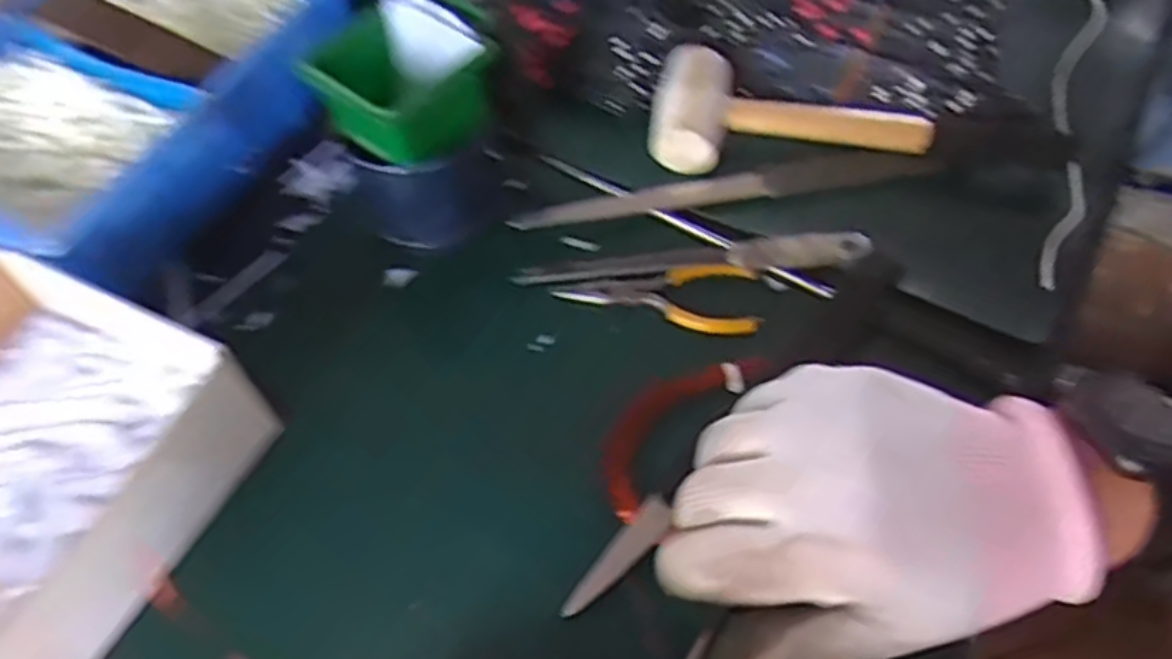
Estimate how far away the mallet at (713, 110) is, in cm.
56.1
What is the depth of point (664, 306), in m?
0.516
